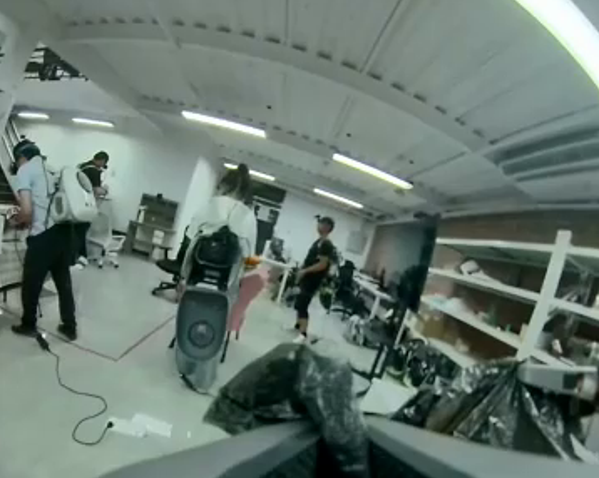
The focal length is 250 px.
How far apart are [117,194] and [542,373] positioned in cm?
619.3

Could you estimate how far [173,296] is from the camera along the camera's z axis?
3.432 m

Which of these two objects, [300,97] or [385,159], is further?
[385,159]

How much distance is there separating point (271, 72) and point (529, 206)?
3429 mm

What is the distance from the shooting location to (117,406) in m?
1.175

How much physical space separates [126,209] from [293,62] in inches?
173.99

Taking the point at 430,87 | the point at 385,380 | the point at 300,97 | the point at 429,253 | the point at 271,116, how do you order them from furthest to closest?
the point at 271,116 > the point at 300,97 > the point at 385,380 > the point at 430,87 > the point at 429,253

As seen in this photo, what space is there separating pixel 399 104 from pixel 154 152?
15.129ft

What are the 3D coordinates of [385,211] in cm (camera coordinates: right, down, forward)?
(173.0, -60.2, 500.9)

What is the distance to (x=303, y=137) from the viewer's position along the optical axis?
426.8cm

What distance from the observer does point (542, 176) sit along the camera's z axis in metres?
1.857

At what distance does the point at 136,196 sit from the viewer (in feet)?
15.863

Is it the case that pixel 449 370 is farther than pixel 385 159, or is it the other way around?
pixel 385 159

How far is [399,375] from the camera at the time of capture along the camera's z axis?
254.5 cm

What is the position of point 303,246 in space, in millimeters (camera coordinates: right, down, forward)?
(83, 148, 5213)

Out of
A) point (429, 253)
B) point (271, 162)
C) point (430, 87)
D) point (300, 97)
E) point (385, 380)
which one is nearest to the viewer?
point (429, 253)

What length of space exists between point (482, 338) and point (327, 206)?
3.756 metres

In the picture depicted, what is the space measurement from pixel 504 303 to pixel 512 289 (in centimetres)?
76.5

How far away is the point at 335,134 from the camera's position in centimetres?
382.4

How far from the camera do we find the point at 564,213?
6.330 feet

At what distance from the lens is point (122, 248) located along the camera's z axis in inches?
194.77

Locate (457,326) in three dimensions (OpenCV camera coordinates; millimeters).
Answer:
(1934, 1018, 2578)

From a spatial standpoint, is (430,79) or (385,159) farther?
(385,159)
